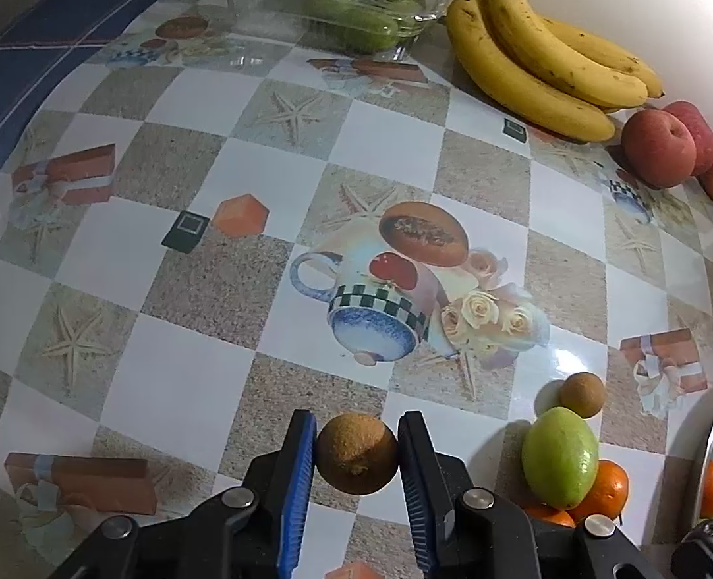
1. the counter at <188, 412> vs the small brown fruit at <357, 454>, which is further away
The counter.
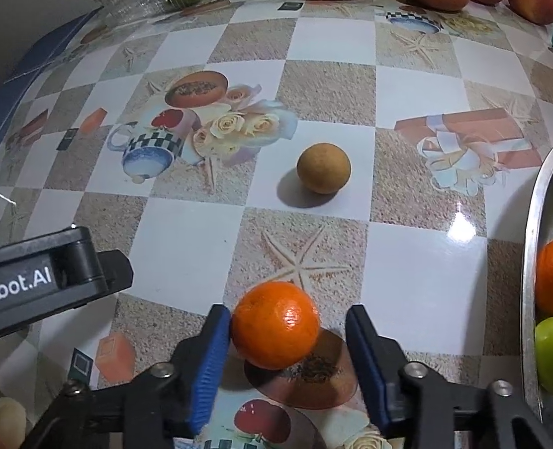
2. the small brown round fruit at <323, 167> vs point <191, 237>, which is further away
Point <191, 237>.
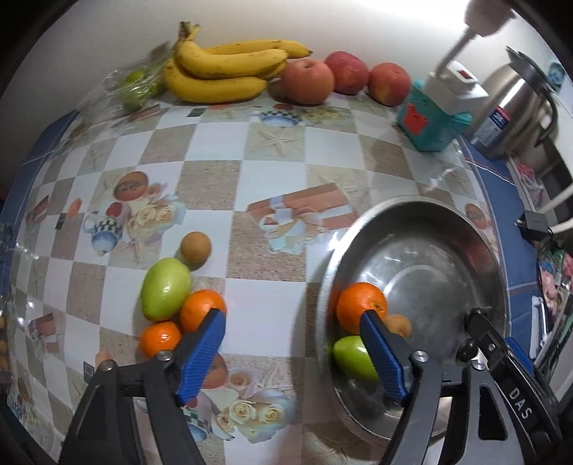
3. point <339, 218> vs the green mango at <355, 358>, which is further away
Point <339, 218>.
